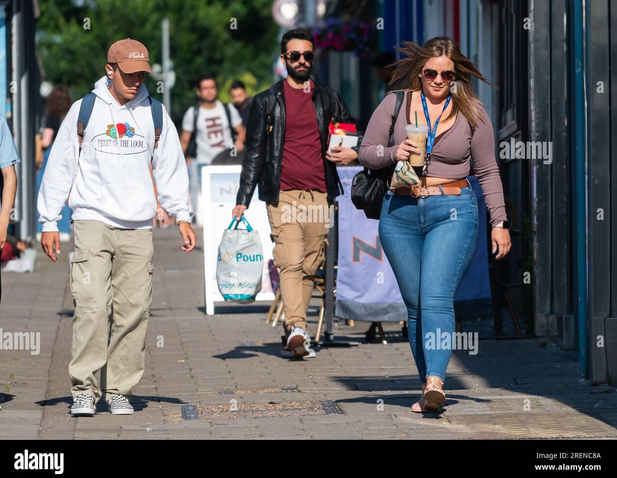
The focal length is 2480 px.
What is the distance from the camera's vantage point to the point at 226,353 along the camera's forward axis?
55.5 ft

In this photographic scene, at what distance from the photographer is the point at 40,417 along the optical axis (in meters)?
12.2

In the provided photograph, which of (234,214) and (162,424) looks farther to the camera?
(234,214)

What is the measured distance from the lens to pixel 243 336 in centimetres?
1866

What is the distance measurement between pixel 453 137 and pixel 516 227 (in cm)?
768

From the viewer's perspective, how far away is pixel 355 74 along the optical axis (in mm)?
49967

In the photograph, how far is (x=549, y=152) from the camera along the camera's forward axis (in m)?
17.1

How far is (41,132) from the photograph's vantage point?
38.4 metres

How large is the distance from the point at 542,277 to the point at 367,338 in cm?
147

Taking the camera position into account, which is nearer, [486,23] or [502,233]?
[502,233]

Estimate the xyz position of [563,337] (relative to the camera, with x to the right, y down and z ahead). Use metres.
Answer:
(1.71, 0.66, 16.56)

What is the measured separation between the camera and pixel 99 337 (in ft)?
39.9

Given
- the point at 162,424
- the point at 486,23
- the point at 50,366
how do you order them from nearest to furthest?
the point at 162,424 → the point at 50,366 → the point at 486,23

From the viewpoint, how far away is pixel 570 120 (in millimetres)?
16891

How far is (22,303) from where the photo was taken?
22374 millimetres

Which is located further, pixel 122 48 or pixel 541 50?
pixel 541 50

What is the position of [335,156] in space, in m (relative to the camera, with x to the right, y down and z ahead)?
(0.17, -0.54, 16.05)

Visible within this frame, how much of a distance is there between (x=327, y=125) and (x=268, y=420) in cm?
501

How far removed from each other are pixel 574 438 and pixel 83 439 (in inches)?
85.3

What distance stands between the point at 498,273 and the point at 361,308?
1.03m

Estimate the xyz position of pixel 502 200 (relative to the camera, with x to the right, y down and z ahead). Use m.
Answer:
(0.93, -0.19, 11.94)

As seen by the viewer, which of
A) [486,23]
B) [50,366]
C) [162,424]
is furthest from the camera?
[486,23]

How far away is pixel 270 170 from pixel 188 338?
233 cm
